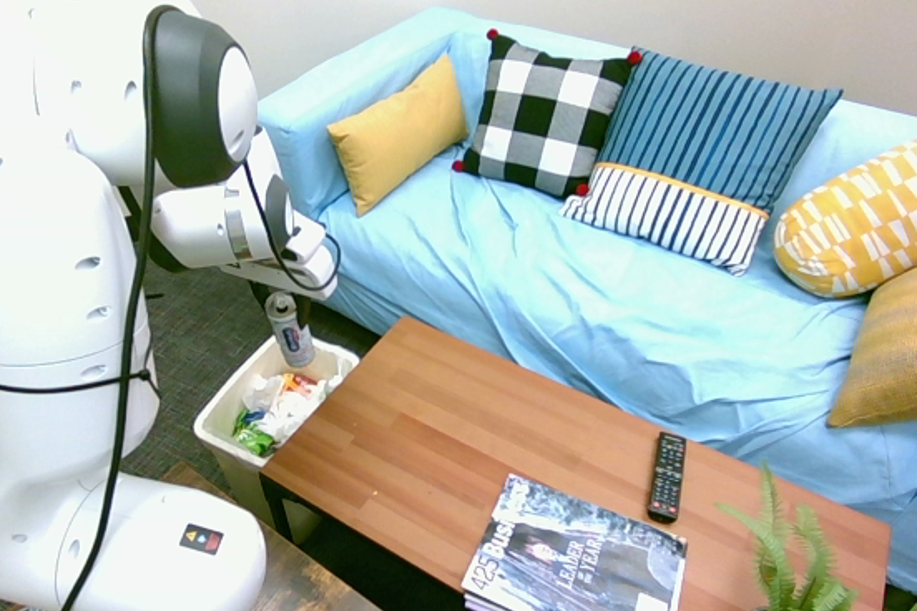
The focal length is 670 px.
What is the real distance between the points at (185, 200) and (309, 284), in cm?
22.8
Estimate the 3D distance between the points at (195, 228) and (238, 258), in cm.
6.2
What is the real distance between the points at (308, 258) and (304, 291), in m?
0.078
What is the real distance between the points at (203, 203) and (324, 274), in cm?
21.3
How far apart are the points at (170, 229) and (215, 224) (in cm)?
5.1
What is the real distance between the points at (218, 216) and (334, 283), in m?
0.232
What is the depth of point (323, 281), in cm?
93.7
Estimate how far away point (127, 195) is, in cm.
66.0
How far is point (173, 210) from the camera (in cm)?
77.0
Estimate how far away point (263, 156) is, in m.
0.814
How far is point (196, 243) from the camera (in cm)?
78.3
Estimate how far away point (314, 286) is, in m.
0.951
